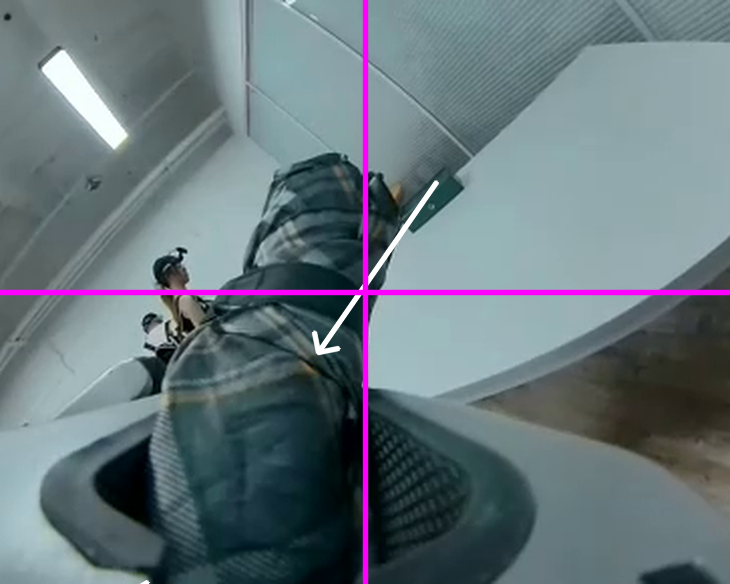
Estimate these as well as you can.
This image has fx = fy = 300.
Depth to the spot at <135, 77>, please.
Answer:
1.93 m
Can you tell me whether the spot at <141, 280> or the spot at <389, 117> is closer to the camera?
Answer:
the spot at <389, 117>
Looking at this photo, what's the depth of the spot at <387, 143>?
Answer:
1.92 m
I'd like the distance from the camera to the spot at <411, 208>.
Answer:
1.05 m
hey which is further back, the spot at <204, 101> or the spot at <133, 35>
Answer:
the spot at <204, 101>
